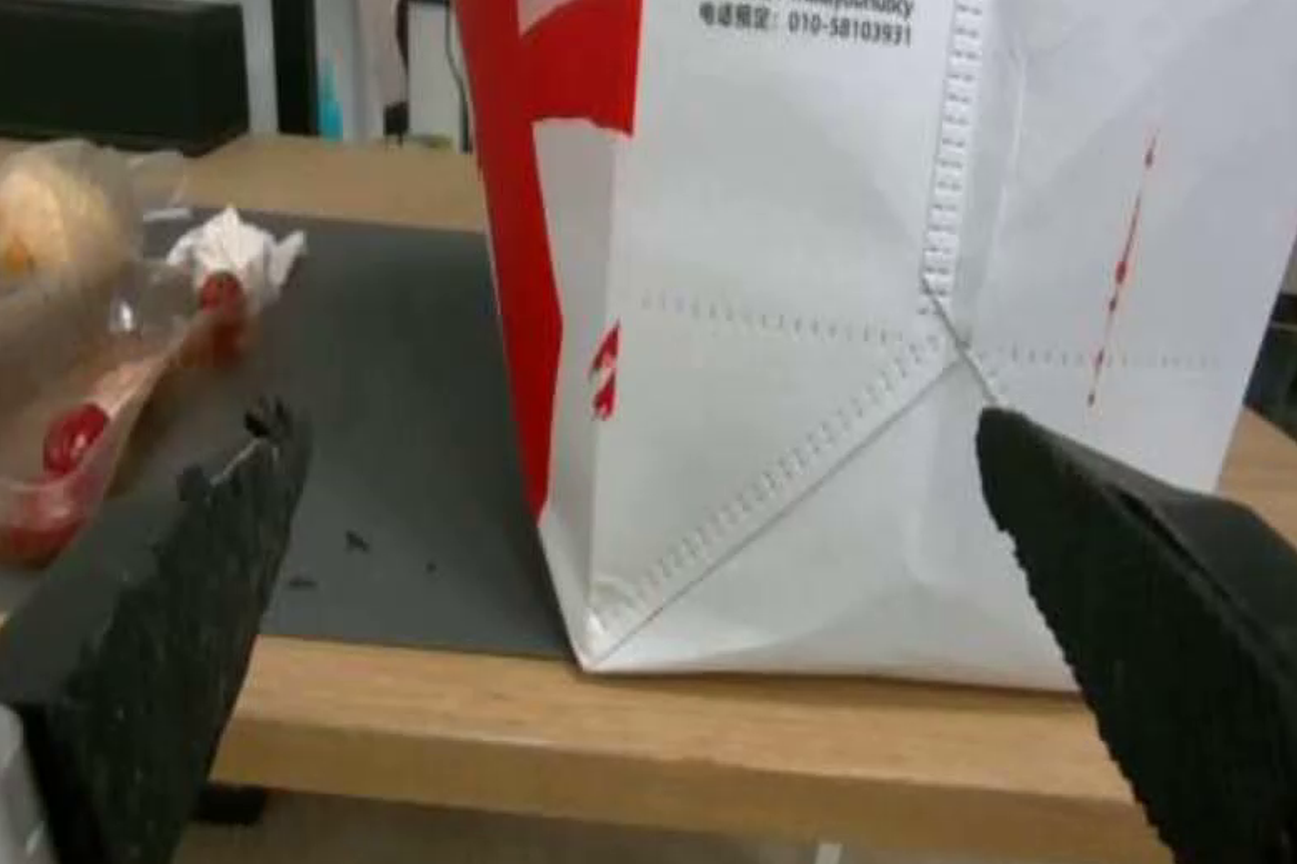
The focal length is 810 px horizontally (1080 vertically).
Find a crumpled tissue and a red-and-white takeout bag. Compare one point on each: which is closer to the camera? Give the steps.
Crumpled tissue: pixel (233, 245), depth ≈ 47.0 cm
Red-and-white takeout bag: pixel (849, 250), depth ≈ 23.1 cm
Depths: 23.1 < 47.0
Closer: red-and-white takeout bag
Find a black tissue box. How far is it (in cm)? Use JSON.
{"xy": [104, 67], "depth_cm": 73.4}
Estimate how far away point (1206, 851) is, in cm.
8.0
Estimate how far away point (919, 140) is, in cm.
22.0
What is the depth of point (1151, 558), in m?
0.086
